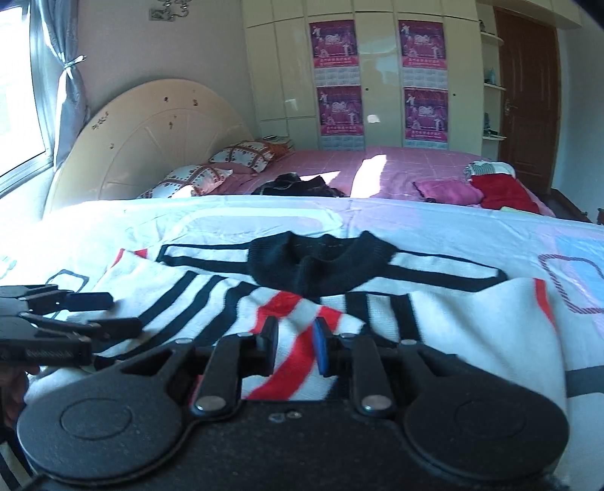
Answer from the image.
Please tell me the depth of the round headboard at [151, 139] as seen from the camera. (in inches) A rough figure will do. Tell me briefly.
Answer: Close to 49 inches.
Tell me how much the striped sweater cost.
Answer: The photo can't show what the sweater cost.
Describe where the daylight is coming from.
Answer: A bright window on the left
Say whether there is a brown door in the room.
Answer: Yes, there is a brown door at the right side of the room.
